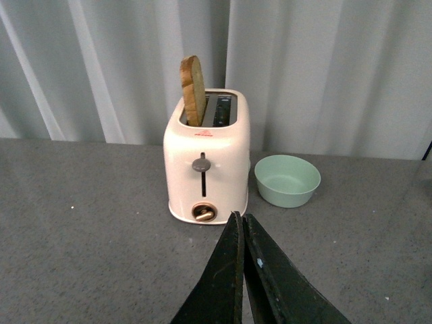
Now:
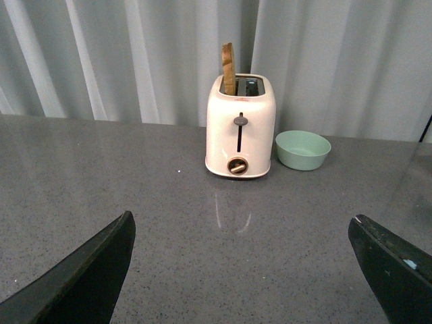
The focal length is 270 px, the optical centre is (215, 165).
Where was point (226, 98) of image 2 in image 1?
[185, 131]
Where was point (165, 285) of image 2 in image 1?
out of view
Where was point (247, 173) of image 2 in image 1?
[216, 219]
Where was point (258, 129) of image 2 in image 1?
[227, 170]
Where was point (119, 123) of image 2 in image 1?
[79, 145]
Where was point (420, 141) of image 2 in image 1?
[423, 159]
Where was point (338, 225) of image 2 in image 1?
[328, 294]
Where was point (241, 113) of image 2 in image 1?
[202, 153]
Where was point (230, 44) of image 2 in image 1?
[192, 58]
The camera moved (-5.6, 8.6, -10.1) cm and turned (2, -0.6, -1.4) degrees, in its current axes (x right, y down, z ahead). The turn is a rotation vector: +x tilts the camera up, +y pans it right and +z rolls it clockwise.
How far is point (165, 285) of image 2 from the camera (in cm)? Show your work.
In image 1: out of view, so can't triangulate
Estimated depth: about 34.7 cm
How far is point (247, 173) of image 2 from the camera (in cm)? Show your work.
In image 1: (216, 219)
Lens distortion: small
Corrected for the turn = (216, 219) rotated by (-2, 0.6, 1.4) degrees = (217, 229)
Disparity in y = 229 - 173 = 56 px
Pixels from centre = 229 - 165 = 64 px
Depth = (focal length * move down - pixels from centre * move ahead) / disparity = (270 * 8.6 - 64 * (-10.1)) / 56 = (2322 - (-646.4)) / 56 = 2968.4 / 56 = 53.0 cm
